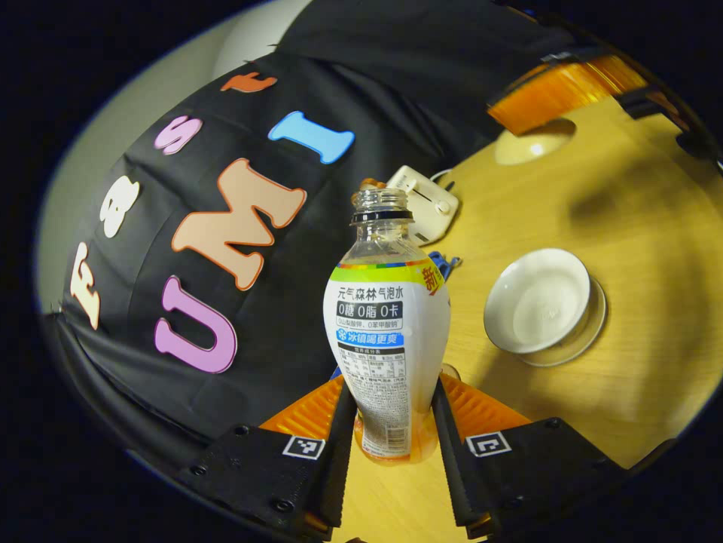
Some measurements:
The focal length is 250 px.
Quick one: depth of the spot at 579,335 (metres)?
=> The depth is 0.103 m.
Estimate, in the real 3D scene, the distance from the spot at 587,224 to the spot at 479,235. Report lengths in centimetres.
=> It comes to 20.4 cm.
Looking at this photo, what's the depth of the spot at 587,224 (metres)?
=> 0.158 m, roughly.
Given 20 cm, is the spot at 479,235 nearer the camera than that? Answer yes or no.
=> no
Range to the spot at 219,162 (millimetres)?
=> Maybe 670 mm.
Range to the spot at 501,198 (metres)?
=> It's 0.358 m away.
